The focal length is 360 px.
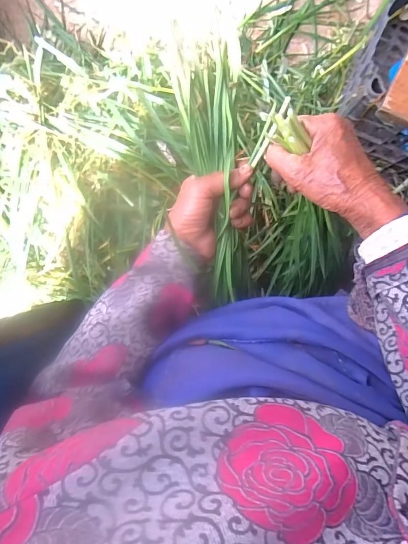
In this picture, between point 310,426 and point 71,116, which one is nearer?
point 310,426

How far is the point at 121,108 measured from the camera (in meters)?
0.56

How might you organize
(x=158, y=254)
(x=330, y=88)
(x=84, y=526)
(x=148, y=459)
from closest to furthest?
(x=84, y=526) → (x=148, y=459) → (x=158, y=254) → (x=330, y=88)

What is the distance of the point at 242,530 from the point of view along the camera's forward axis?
0.16m

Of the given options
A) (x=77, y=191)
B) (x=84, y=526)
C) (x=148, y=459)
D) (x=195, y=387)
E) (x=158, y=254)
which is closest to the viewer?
(x=84, y=526)

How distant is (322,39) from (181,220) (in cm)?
67.4

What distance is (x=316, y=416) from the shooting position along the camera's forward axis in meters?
0.23

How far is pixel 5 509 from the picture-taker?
16.3 cm

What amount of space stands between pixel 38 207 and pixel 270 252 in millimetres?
404

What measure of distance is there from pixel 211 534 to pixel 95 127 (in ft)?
1.78

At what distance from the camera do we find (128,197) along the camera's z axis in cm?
55.7

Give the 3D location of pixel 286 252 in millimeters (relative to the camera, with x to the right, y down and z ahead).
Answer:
(155, -36, 681)

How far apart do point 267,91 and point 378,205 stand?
0.50m

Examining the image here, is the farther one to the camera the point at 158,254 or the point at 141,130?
the point at 141,130

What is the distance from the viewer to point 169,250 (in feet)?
1.24

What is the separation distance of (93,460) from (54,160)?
46.8cm

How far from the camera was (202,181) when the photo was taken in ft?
1.20

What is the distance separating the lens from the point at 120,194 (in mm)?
554

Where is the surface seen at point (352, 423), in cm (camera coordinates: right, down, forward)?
(9.5, 9.7, 23.2)

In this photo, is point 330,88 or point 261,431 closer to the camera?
point 261,431

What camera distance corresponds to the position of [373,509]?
7.77 inches

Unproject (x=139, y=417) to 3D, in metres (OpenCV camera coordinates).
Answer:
(-0.035, 0.079, 0.198)

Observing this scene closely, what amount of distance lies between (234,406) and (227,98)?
30.8 cm
